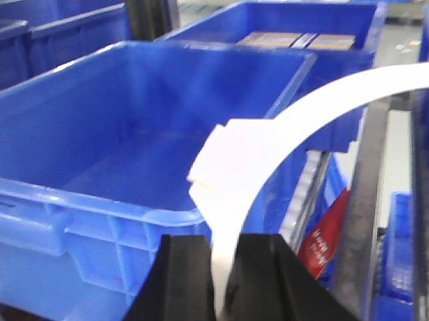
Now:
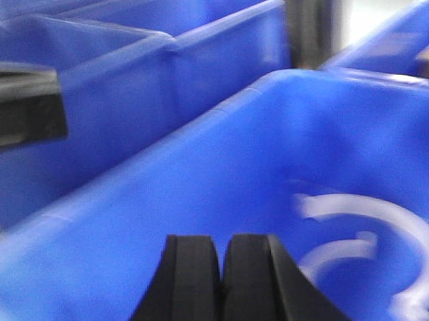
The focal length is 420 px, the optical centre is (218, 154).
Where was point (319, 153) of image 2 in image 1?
[158, 105]
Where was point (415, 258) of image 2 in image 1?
hidden
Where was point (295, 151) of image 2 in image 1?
[139, 107]
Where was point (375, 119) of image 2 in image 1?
[191, 72]
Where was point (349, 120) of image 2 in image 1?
[174, 75]
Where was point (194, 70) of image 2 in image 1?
[52, 54]
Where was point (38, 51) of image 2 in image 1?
out of view
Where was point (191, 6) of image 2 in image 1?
[46, 12]
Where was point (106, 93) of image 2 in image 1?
out of view
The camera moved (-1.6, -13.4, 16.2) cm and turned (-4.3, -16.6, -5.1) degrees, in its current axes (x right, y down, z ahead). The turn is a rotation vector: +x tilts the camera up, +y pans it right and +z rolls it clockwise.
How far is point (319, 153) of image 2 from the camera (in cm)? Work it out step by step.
Same point in image 1: (158, 105)
Lens distortion: small
Corrected for the turn = (158, 105) rotated by (4.3, 16.6, 5.1) degrees = (287, 73)
Parallax in y = 73 - 153 = -80 px
Pixels from centre = 73 - 154 = -81 px
Depth = (focal length × move down - pixels from centre × move ahead) / parallax = (420 × (-13.4) - (-81) × 16.2) / (-80) = (-5628 - (-1312.2)) / (-80) = -4315.8 / (-80) = 53.9 cm
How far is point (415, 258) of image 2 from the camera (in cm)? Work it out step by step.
Same point in image 1: hidden, so can't triangulate
Depth ≈ 44.5 cm
